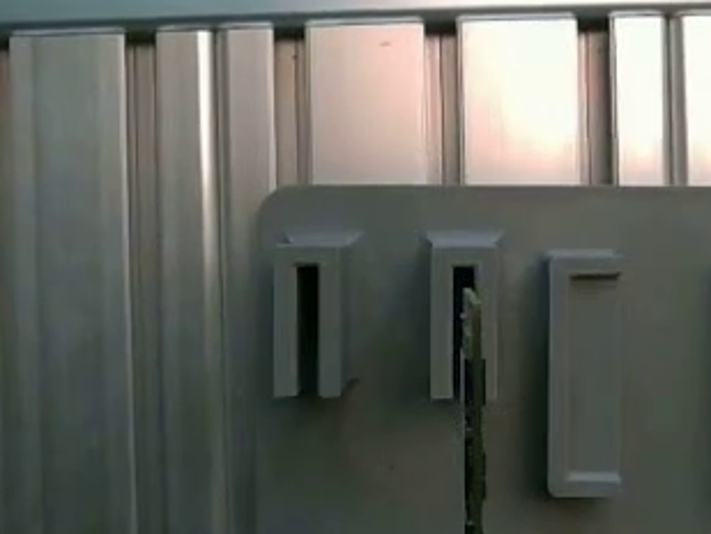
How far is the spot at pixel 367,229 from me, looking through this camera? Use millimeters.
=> around 232 millimetres
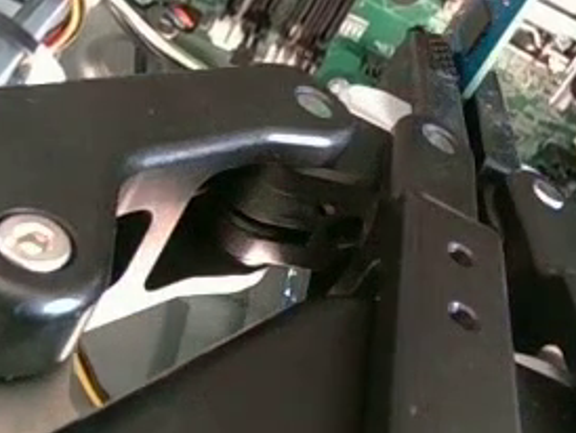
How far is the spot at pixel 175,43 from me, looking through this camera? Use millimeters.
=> around 284 millimetres
